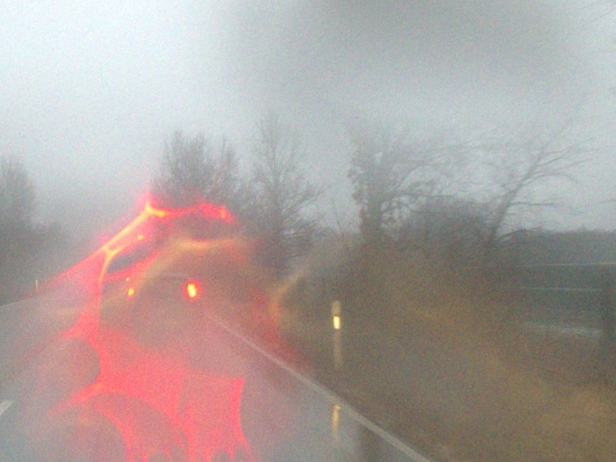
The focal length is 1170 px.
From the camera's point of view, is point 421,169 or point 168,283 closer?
point 168,283

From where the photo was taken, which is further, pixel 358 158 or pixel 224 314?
pixel 358 158

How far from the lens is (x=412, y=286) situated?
2778 centimetres

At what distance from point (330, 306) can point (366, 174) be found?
10803mm

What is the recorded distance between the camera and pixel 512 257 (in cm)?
2295

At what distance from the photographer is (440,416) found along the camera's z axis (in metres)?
12.4

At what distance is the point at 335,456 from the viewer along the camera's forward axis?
60.6ft

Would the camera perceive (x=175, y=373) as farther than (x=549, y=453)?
Yes

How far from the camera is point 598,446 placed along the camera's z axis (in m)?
10.5

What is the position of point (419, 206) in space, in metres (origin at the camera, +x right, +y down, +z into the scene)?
(2.67, -0.56, 28.76)

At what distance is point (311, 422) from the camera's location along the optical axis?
1852 cm

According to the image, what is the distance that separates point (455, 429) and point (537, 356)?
9.03 meters

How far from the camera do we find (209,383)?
20.9 metres

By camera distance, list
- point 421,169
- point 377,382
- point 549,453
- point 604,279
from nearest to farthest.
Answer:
point 549,453 < point 377,382 < point 604,279 < point 421,169

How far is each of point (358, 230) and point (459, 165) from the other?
9.72ft

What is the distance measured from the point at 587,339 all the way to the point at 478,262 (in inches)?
247

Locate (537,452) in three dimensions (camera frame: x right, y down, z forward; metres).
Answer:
(1.90, 1.77, 10.01)

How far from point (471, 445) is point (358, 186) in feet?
61.3

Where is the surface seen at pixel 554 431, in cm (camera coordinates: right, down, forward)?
(229, 179, 1124)

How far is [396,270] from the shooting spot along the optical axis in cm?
2777

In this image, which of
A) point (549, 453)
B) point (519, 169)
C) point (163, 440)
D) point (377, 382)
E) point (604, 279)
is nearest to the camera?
point (549, 453)

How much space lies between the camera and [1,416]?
1176cm

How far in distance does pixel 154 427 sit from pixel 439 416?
30.6 feet
